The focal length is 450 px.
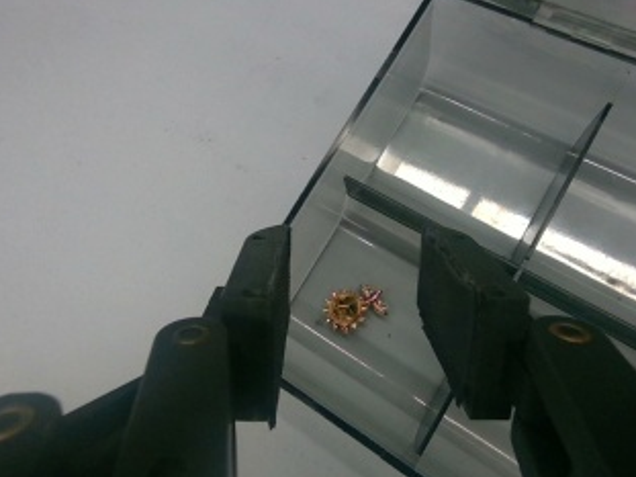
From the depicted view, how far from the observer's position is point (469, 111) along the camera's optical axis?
0.16 metres

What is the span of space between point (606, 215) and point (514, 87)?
0.06 meters

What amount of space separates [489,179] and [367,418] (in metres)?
0.09

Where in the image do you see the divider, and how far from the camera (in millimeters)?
(563, 183), 150 millimeters

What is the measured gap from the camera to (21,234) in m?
0.19

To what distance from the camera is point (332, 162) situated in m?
0.12

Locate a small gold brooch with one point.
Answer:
(348,306)

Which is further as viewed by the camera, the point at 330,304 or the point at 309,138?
the point at 309,138

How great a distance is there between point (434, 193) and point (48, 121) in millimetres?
178

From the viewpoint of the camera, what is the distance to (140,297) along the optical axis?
17.4cm

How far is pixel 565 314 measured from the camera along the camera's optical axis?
14.1cm

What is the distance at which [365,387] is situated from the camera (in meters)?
0.15

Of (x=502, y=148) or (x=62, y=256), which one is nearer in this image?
(x=502, y=148)

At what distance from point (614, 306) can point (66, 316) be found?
199 millimetres

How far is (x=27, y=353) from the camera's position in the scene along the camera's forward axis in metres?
0.18

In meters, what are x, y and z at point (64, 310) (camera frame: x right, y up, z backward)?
(-0.103, -0.029, -0.179)

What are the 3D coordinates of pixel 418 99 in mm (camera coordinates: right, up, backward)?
(38, 53, -168)

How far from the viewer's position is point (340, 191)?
5.70 inches
